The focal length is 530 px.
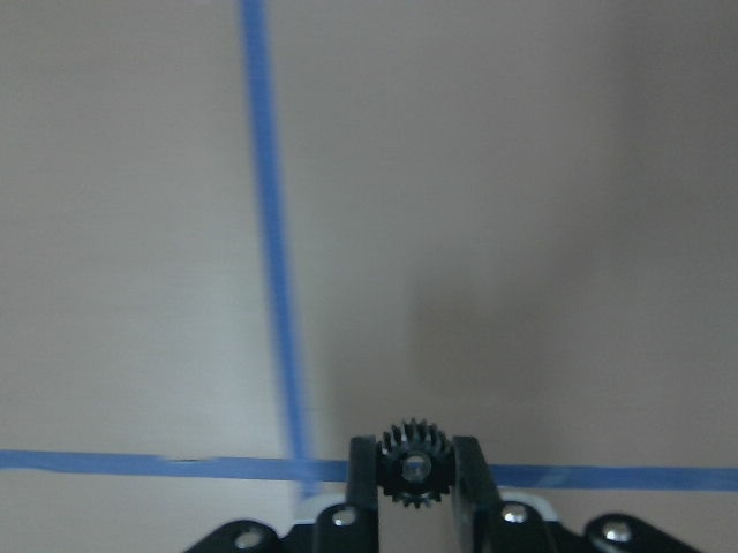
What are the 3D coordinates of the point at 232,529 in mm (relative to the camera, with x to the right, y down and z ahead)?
(-28, 51, 106)

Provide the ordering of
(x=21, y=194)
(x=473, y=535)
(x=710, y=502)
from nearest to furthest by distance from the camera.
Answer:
(x=473, y=535)
(x=710, y=502)
(x=21, y=194)

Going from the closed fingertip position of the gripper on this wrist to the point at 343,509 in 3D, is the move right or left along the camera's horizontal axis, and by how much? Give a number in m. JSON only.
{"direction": "left", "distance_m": 0.018}

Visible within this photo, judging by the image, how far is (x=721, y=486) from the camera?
0.701 feet

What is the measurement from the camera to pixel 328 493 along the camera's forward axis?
0.773 feet

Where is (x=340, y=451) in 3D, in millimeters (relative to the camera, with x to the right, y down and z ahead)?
(-15, 77, 234)

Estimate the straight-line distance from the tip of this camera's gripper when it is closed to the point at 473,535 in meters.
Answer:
0.041

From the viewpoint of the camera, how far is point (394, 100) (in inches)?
8.21

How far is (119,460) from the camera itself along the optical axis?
0.820 feet

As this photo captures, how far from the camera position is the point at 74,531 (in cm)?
25.9

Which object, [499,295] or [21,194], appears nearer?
[499,295]

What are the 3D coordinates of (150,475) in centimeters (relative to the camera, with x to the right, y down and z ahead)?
(-10.4, 9.3, 24.9)

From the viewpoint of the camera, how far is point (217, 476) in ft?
0.800

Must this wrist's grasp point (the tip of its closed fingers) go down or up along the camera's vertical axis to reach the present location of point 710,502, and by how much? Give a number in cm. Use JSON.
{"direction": "down", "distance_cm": 3.4}

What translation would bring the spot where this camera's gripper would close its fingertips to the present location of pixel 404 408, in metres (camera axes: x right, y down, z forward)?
(0.001, -0.002, 0.066)

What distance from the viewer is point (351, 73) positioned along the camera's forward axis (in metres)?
0.209

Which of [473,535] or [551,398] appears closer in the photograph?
[473,535]

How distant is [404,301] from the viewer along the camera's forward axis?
220mm

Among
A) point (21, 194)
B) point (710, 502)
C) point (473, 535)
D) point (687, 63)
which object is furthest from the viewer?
point (21, 194)

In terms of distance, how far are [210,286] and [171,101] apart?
7.8 cm

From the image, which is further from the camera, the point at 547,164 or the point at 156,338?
the point at 156,338

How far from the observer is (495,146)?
206 mm

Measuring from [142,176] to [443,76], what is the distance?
0.432ft

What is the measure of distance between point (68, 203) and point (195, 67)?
0.271 ft

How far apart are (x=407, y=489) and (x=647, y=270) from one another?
12.7cm

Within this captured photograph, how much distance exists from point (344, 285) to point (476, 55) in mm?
103

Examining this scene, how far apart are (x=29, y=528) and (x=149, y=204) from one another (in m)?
0.176
